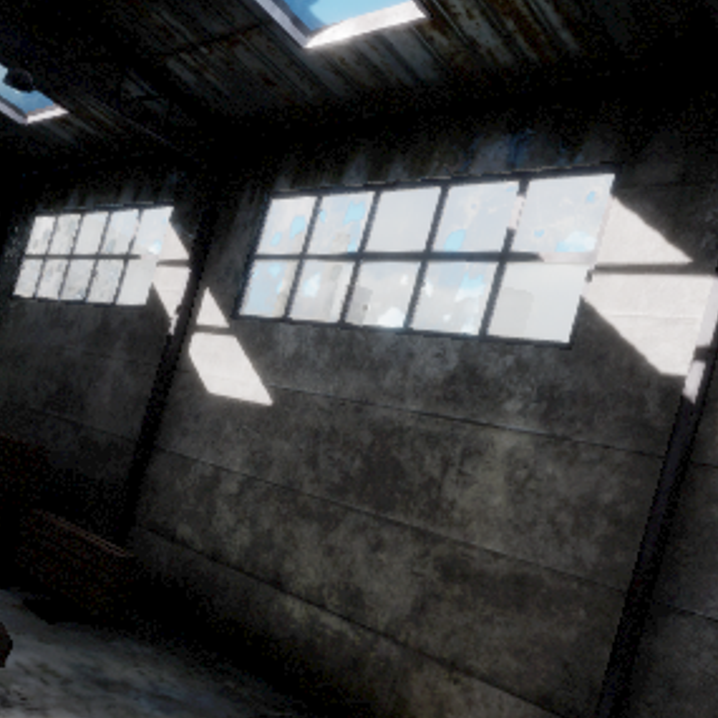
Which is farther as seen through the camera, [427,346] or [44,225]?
[44,225]

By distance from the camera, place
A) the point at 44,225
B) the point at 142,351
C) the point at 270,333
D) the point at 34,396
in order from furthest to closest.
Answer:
the point at 44,225 → the point at 34,396 → the point at 142,351 → the point at 270,333

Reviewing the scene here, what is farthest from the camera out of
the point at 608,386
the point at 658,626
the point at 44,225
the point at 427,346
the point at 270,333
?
the point at 44,225

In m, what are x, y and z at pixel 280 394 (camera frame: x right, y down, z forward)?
(-1.17, 0.53, 11.55)

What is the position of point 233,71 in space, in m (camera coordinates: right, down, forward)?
(-1.89, -4.10, 11.93)

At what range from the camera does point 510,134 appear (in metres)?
10.5

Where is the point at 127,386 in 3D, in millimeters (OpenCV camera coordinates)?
(-4167, 504, 13934)

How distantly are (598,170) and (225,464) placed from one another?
20.3ft

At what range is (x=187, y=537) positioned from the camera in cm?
1189

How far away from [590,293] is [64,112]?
34.5ft

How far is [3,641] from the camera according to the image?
5.37 metres

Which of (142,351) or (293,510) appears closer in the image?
(293,510)

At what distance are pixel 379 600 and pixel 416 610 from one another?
53 cm

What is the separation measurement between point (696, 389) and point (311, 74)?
6546mm

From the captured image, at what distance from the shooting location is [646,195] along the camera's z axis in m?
9.19

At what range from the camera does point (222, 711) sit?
8.43 meters

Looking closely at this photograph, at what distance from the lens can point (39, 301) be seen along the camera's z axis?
17.0 m

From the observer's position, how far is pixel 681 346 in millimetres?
8483

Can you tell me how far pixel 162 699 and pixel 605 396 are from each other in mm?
5610

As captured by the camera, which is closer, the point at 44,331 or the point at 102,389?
the point at 102,389

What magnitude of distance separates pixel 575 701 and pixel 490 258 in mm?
5027

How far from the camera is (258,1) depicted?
10.2m

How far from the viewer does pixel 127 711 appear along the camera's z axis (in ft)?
24.5
